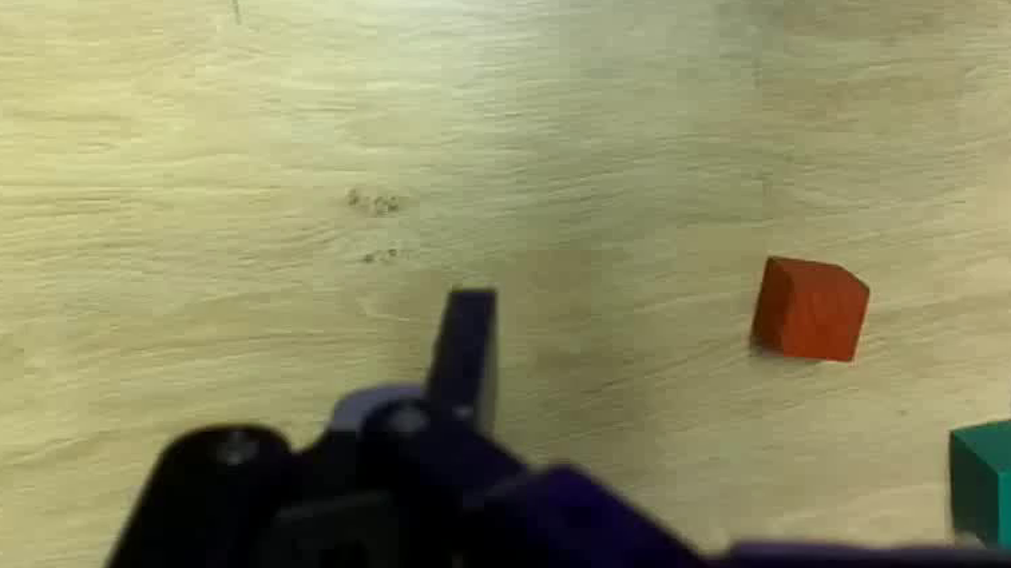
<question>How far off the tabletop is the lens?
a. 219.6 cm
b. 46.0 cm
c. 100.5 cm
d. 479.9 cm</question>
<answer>b. 46.0 cm</answer>
